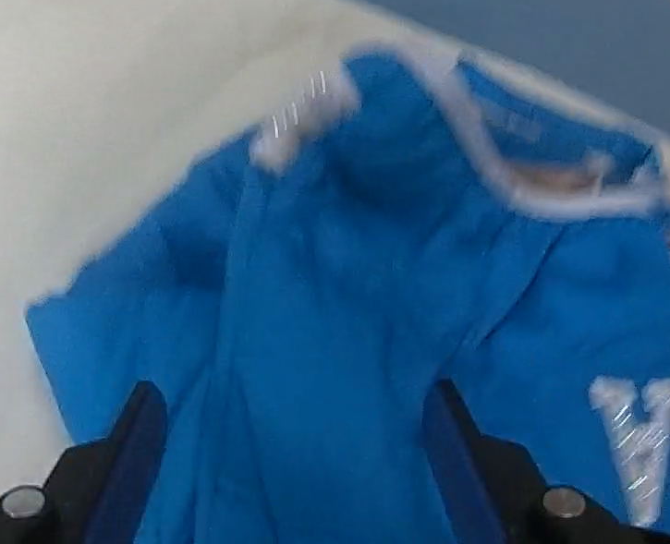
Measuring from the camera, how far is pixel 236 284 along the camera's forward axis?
191 mm

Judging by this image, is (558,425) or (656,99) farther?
(656,99)

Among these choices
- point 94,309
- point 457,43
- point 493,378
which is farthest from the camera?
point 457,43

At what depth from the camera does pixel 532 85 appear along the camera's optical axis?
361mm

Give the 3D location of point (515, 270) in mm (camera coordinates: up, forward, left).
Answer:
(1, 257, -85)

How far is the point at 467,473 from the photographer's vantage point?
0.095 meters

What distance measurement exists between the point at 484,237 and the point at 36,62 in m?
0.219

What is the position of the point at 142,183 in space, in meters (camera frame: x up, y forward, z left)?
(0.036, 0.221, 0.078)

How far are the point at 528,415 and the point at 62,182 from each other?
22.4cm

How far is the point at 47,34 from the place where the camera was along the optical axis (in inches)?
8.67

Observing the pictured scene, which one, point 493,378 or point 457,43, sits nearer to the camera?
point 493,378

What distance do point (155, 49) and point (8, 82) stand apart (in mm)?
71

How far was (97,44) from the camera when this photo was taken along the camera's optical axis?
23.0 centimetres

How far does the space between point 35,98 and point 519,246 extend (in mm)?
230

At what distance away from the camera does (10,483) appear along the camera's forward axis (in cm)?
17.0

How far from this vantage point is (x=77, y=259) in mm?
199

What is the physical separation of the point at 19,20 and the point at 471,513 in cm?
26.4

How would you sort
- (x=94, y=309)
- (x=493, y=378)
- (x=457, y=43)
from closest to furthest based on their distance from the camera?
(x=94, y=309)
(x=493, y=378)
(x=457, y=43)

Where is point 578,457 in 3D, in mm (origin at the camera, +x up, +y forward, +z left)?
(-88, 243, -117)

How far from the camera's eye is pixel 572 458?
24.2cm

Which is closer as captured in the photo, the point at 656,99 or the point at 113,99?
the point at 113,99

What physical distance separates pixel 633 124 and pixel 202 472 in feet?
1.397

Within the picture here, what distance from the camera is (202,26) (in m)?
0.258
